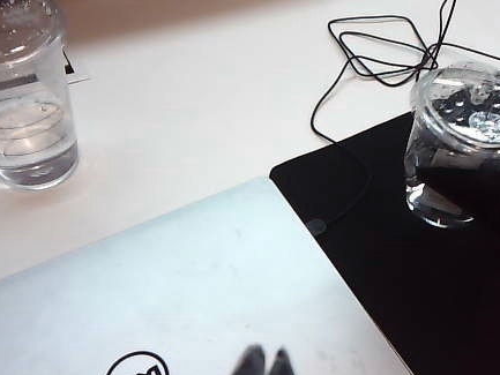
How much lateral travel brings the tool tip in line with the cup at (2, 59) (metres)?
=> From here, 0.202 m left.
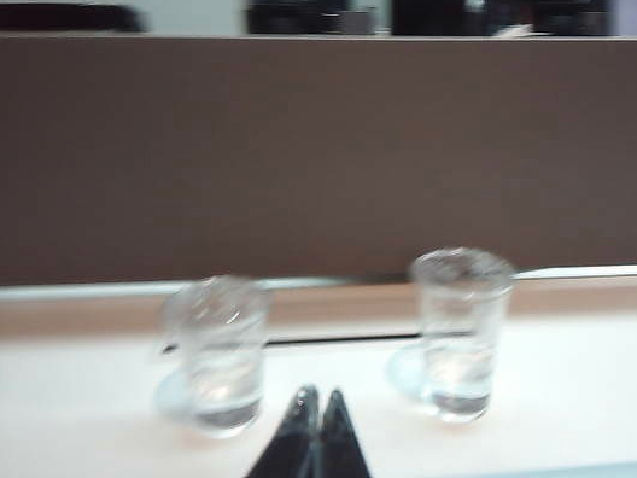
How much lateral travel brings the tool tip in line with the cup at (466, 284) (metres)?
=> From here, 0.086 m right.
